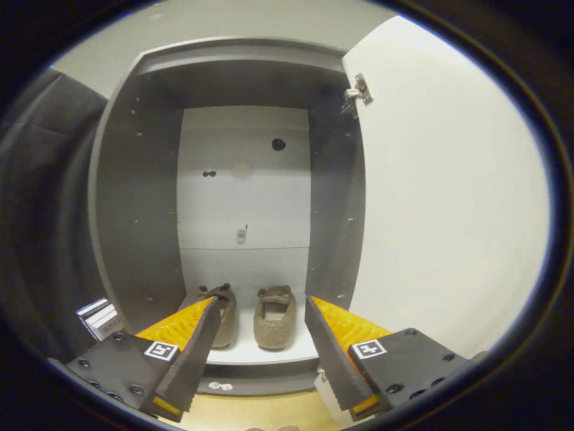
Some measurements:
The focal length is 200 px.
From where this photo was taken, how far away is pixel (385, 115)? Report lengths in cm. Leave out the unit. 18.6
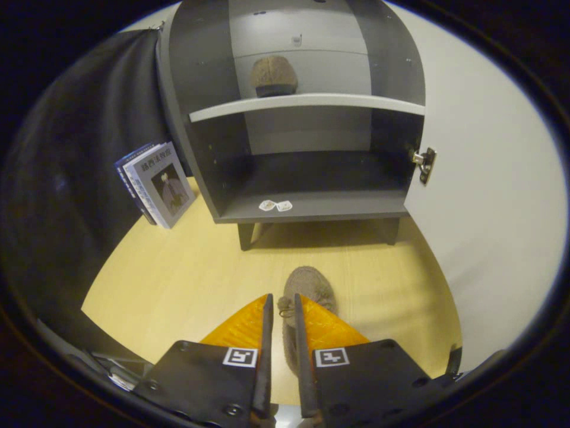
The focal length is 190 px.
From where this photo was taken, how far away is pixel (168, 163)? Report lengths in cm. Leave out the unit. 44.7
